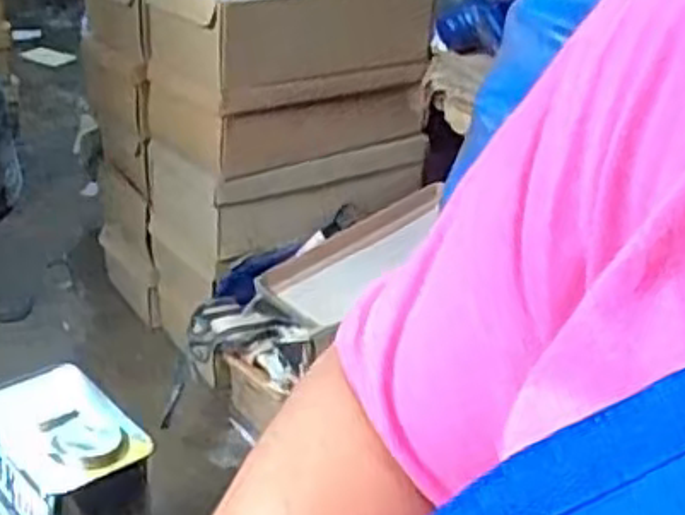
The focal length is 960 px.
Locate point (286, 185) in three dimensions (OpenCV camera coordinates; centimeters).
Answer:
(-6.9, -8.7, 115.6)

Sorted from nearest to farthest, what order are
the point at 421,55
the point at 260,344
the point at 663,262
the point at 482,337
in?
the point at 663,262 → the point at 482,337 → the point at 260,344 → the point at 421,55

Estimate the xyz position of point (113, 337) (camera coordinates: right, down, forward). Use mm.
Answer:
(-341, 121, 1404)

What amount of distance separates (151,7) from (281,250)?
328 mm

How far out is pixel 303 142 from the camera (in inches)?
45.15

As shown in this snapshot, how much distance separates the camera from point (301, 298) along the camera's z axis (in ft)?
3.763

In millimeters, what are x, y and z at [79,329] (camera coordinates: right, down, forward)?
(-388, 107, 1382)

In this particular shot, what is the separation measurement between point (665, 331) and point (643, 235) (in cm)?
2.0

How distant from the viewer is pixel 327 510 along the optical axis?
1.055 ft

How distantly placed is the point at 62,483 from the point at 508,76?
1.707 feet

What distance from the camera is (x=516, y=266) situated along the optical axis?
0.861ft

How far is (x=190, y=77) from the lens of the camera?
104.3cm

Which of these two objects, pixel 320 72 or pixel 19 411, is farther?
pixel 320 72

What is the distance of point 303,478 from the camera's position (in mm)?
330

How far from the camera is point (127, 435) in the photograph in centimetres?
81.1

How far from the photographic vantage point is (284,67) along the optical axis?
3.568 feet

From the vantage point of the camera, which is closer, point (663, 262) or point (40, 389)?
point (663, 262)

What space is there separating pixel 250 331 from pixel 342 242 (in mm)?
180

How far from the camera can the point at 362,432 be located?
339 millimetres

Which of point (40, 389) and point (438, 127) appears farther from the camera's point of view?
point (438, 127)

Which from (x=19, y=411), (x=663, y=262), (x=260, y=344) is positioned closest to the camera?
(x=663, y=262)

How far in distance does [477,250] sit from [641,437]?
0.117m

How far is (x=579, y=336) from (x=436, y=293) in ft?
0.298
